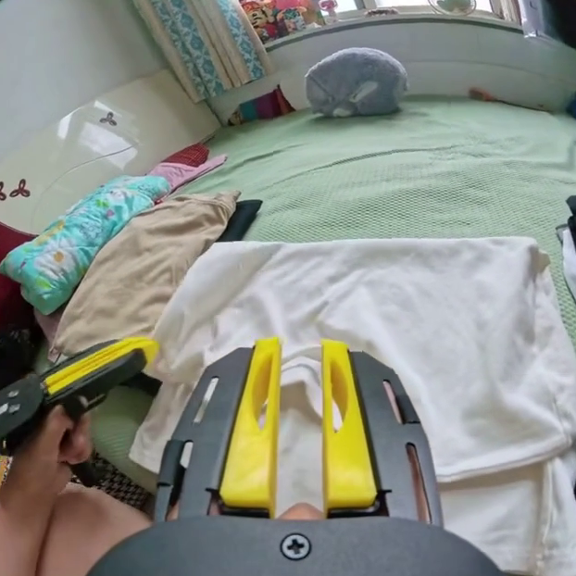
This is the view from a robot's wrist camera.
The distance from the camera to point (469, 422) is 17.3 cm.
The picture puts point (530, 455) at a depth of 11.9 cm.
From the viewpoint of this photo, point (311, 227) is 47.3 cm away.
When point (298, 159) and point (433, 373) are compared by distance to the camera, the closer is point (433, 373).
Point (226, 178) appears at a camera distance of 93.9 cm.
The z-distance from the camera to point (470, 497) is 13.2 cm.
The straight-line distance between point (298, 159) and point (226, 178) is 30.8 cm.
